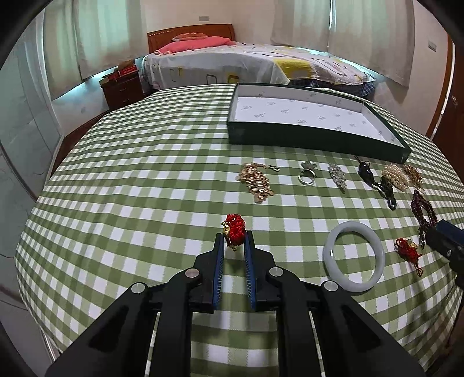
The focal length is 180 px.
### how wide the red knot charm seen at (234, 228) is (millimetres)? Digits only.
14

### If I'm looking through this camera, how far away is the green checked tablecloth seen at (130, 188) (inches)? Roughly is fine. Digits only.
7

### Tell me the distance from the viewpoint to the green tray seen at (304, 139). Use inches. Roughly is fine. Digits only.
9

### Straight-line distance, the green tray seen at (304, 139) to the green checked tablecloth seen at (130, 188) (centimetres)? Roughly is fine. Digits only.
23

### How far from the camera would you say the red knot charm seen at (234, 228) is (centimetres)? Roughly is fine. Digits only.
11

